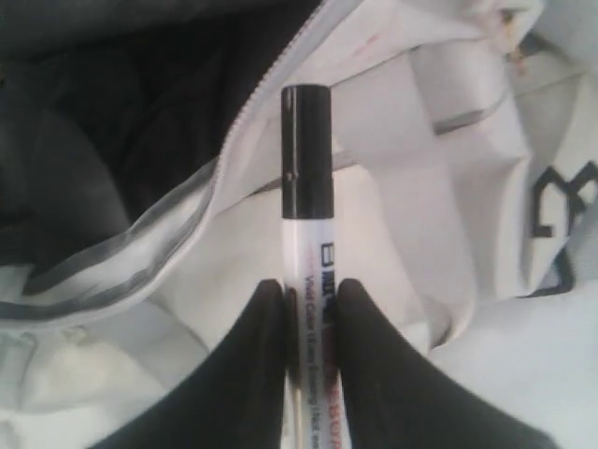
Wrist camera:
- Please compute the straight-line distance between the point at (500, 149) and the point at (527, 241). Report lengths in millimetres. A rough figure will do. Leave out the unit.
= 48
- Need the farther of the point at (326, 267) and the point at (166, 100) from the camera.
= point at (166, 100)
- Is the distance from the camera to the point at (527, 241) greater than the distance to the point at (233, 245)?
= Nope
